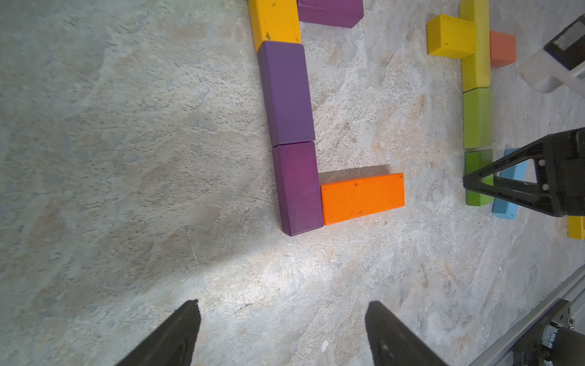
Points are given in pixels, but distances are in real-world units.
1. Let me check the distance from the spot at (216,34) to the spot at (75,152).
9.9 cm.
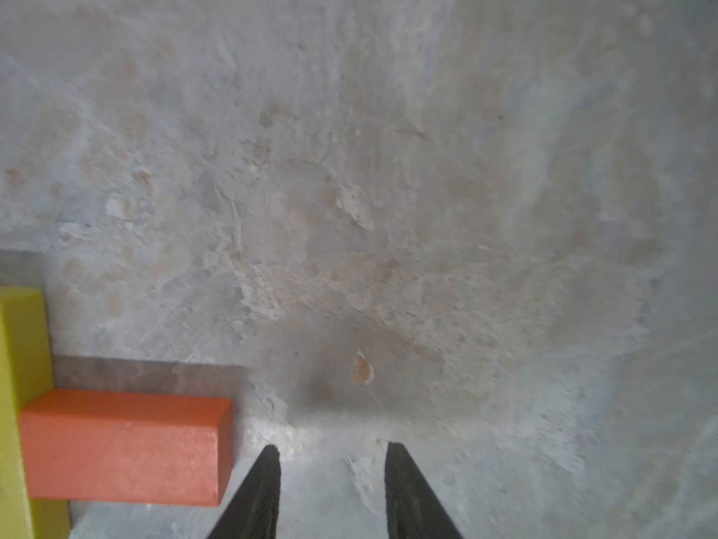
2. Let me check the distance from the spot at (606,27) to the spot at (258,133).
10.8 cm.
